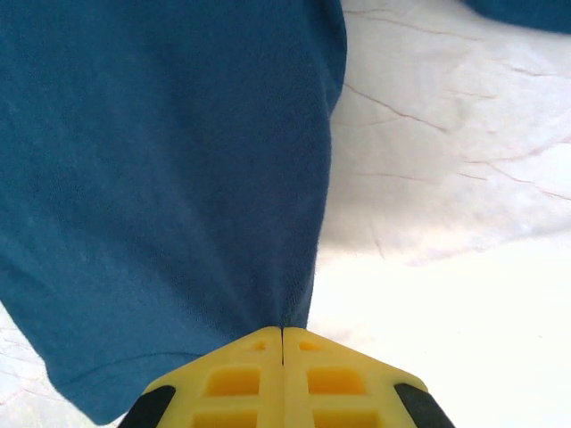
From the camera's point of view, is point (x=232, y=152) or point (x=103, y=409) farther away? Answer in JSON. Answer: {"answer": "point (x=103, y=409)"}
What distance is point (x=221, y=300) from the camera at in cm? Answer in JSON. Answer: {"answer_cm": 13.2}
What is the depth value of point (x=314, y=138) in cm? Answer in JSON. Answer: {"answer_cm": 11.1}
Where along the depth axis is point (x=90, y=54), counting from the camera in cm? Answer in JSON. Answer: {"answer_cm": 11.5}
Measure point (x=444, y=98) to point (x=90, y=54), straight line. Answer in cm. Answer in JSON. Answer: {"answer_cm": 11.6}
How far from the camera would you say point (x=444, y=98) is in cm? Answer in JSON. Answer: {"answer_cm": 10.8}
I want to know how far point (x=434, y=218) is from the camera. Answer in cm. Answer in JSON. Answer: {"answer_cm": 11.9}
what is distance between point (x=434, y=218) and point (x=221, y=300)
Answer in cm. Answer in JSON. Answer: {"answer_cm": 8.2}
